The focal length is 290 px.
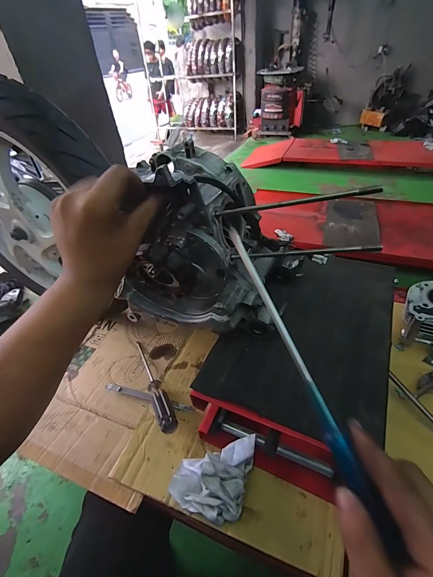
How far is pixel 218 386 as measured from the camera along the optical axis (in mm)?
377

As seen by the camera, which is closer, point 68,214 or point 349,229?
point 68,214

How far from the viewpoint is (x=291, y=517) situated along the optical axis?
388mm

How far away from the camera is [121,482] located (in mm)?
418

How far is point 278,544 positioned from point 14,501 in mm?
1139

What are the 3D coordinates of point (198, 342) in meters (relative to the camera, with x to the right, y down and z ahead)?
(-0.040, 0.117, 0.619)

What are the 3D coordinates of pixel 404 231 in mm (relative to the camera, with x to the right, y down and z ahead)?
(1183, -355, 1796)

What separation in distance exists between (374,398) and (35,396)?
1.247ft

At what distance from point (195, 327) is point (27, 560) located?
39.16 inches

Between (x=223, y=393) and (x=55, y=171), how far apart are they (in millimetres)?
406

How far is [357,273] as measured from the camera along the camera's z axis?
0.507 m

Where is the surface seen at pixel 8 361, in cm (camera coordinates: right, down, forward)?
(-20.3, 7.1, 27.9)

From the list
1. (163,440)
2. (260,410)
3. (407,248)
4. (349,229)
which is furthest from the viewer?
(349,229)

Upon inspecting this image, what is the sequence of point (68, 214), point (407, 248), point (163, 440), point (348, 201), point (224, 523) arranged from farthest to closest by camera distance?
point (348, 201) → point (407, 248) → point (163, 440) → point (224, 523) → point (68, 214)

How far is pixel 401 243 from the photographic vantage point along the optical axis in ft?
5.588

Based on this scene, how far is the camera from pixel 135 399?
53.5cm

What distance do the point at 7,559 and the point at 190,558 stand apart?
24.01 inches

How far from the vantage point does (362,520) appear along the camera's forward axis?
0.195 m

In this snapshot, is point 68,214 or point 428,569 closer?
point 428,569

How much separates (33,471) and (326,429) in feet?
4.397

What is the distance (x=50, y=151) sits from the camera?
0.415 metres

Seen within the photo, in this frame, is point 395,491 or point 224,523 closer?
point 395,491

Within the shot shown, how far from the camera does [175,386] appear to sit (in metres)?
0.541
